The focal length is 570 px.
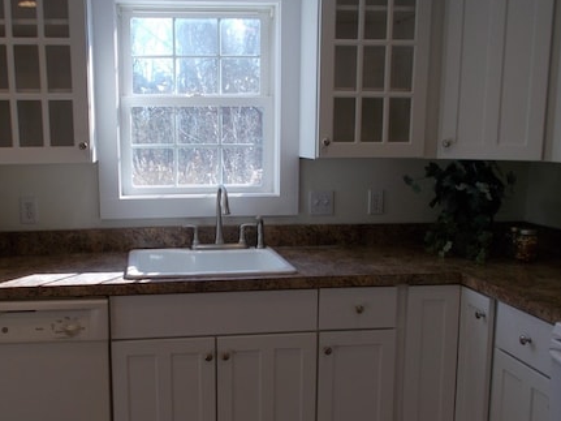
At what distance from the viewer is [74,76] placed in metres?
2.09

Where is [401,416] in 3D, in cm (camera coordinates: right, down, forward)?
(45, 78, 216)

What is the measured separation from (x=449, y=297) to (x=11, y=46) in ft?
6.11

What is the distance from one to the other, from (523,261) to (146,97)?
1.71m

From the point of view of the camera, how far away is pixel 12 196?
7.64 ft

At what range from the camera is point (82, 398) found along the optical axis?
6.30 ft

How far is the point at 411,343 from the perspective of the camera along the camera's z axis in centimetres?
213

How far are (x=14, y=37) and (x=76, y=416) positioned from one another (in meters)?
1.40

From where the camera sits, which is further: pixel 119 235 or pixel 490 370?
pixel 119 235

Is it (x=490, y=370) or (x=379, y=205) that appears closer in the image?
(x=490, y=370)

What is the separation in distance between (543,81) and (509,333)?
0.95 metres

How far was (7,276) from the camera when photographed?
1.94 m

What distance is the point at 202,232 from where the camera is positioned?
8.18 feet

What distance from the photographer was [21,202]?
7.64 feet

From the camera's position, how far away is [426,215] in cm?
272

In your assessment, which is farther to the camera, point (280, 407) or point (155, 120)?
point (155, 120)

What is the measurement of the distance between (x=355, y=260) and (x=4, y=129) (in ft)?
4.78

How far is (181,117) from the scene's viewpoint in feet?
8.30

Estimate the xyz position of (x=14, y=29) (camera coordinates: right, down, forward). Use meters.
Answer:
(-0.98, -0.67, 2.05)

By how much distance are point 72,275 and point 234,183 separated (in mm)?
909

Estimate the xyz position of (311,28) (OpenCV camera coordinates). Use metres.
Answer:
(0.12, -0.73, 2.34)
